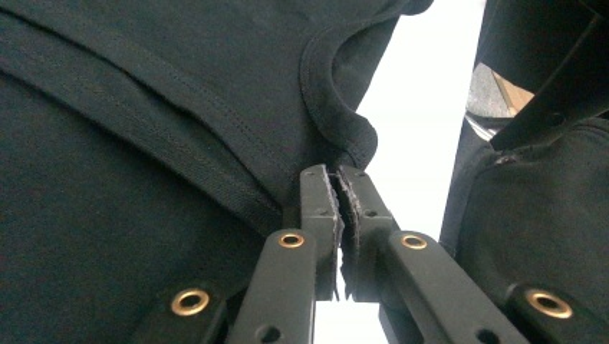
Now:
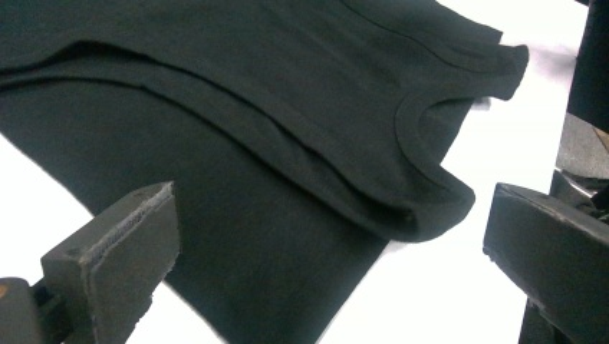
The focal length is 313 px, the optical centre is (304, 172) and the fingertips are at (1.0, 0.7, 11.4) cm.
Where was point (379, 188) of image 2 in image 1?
[276, 161]
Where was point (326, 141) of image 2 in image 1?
[207, 98]
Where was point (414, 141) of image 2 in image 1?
[323, 89]
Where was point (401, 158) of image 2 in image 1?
[304, 114]
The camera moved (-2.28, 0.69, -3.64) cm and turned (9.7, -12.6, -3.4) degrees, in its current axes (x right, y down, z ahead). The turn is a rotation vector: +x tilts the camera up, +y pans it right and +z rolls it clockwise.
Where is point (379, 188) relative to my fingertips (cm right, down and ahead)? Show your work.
Same point in image 1: (276, 161)
Lens distortion: small
With the camera's turn undone = (276, 161) rotated by (-9.7, 12.6, 3.4) degrees = (344, 215)
Shift in x = 344 - 379 = -35 px
Pixels from centre = 344 - 304 = 40 px
Depth = (focal length * move right - pixels from centre * move ahead) / shift = (313 * (-2.28) - 40 * (-3.64)) / (-35) = (-713.64 - (-145.6)) / (-35) = -568.04 / (-35) = 16.2 cm
Right of the camera = (x - centre x) * depth / focal length = (379 - 304) * 16.2 / 313 = 3.9 cm
Down from the camera = (y - centre y) * depth / focal length = (188 - 172) * 16.2 / 313 = 0.8 cm
Offset = (right, down, depth) - fingertips = (3.9, 0.8, 16.2) - (1.0, 0.7, 11.4) = (2.9, 0.1, 4.8) cm
Would closing now pinch that exact spot? no
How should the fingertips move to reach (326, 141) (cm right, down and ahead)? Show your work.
Same point in image 1: (207, 98)
Lens distortion: small
With the camera's turn undone = (207, 98) rotated by (-9.7, 12.6, 3.4) degrees = (283, 151)
Shift in x = 283 - 326 = -43 px
Pixels from centre = 283 - 304 = -21 px
Depth = (focal length * move right - pixels from centre * move ahead) / shift = (313 * (-2.28) - (-21) * (-3.64)) / (-43) = (-713.64 - 76.44) / (-43) = -790.08 / (-43) = 18.4 cm
Right of the camera = (x - centre x) * depth / focal length = (326 - 304) * 18.4 / 313 = 1.3 cm
Down from the camera = (y - centre y) * depth / focal length = (141 - 172) * 18.4 / 313 = -1.8 cm
Offset = (right, down, depth) - fingertips = (1.3, -1.8, 18.4) - (1.0, 0.7, 11.4) = (0.3, -2.5, 7.0) cm
Would closing now pinch that exact spot? no
